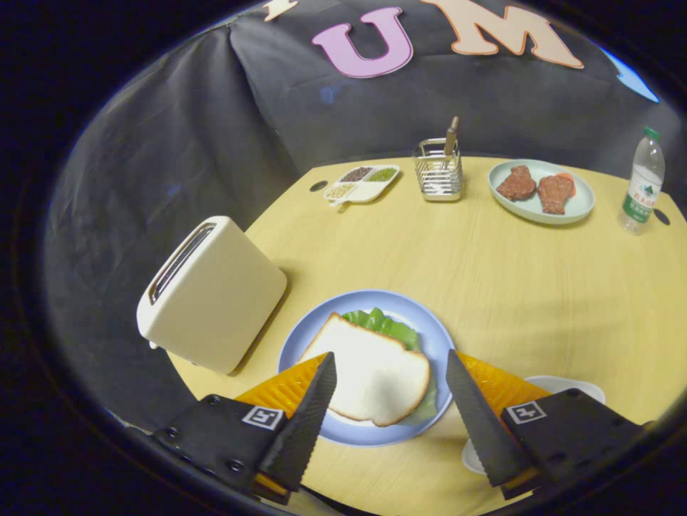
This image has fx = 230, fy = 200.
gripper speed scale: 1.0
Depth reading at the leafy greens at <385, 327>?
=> 25.2 cm.
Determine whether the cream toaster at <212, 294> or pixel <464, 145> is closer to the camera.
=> The cream toaster at <212, 294>.
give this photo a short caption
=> gripper reaching over a tabletop food setup
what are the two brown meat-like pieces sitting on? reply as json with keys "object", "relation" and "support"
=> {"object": "two brown meat-like pieces", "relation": "on", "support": "oval dish"}
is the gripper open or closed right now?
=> the gripper is open, with a gap between its two fingers.
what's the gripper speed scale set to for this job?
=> the gripper speed scale is set to 1.0.
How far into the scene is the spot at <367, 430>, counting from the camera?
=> 17.4 cm.
